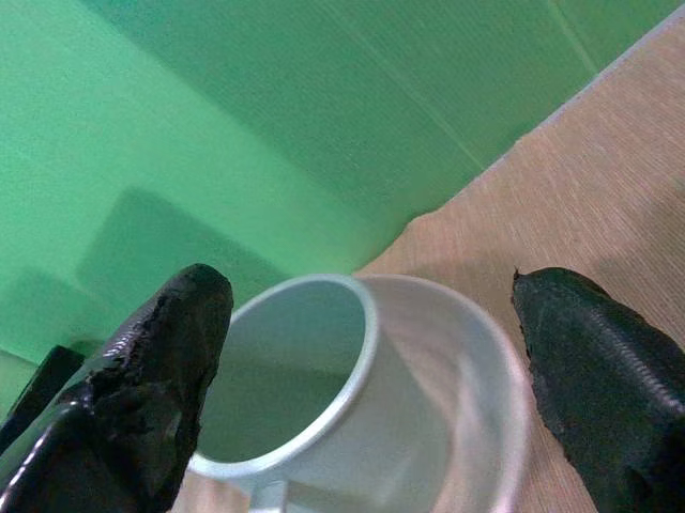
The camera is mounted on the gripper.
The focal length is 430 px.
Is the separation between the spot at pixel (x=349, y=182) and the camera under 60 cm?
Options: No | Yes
Yes
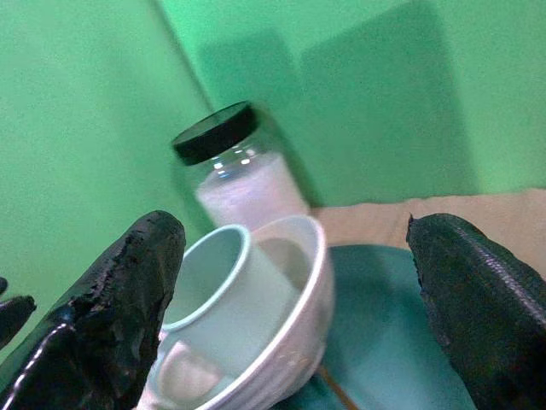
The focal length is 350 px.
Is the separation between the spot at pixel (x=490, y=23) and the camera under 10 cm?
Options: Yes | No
No
